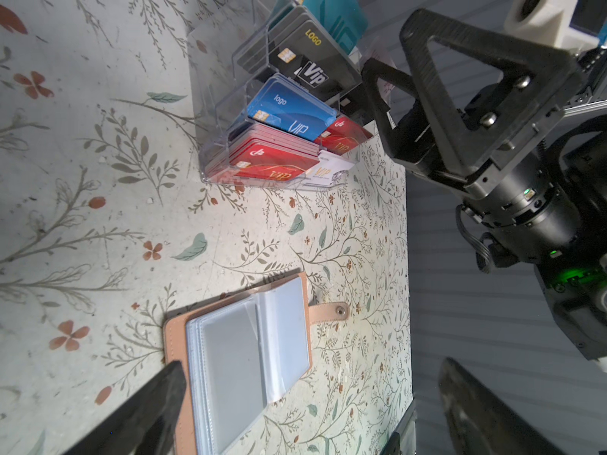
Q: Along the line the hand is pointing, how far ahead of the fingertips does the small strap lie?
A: 6.6 inches
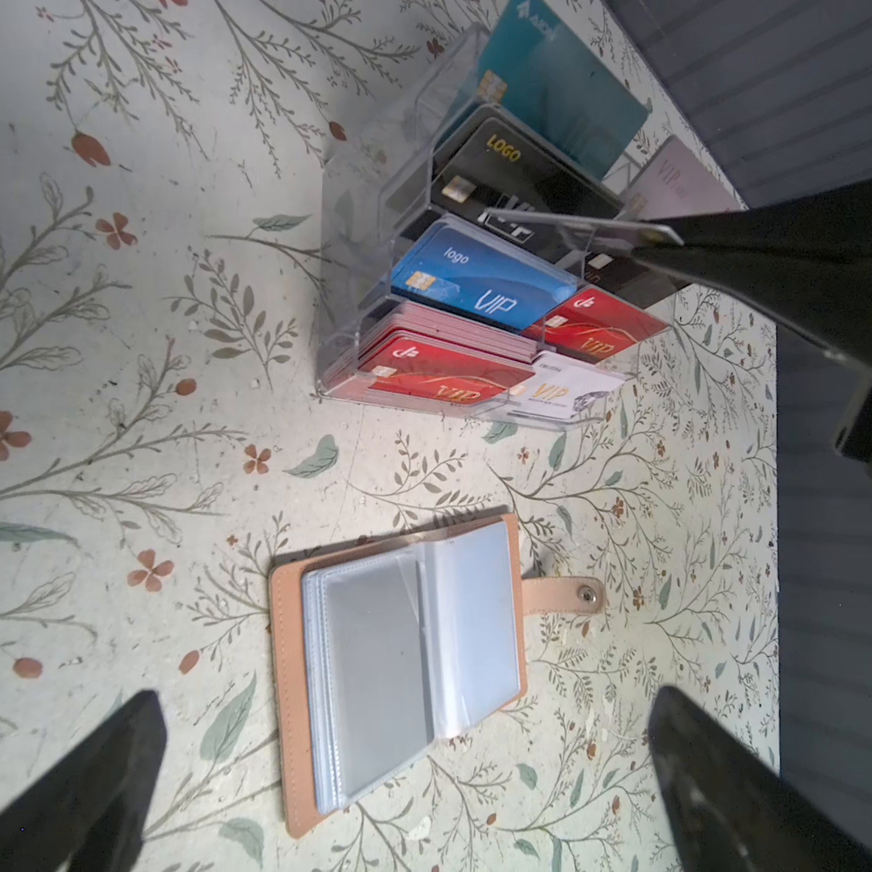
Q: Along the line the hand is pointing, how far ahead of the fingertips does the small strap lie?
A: 6.6 inches
